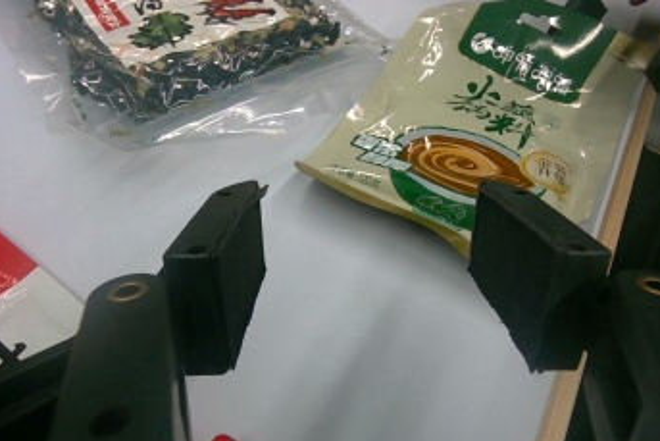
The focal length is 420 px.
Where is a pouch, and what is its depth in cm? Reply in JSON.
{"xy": [472, 124], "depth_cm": 20.6}
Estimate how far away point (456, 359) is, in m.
0.158
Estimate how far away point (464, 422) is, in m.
0.146
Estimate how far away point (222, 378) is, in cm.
14.6
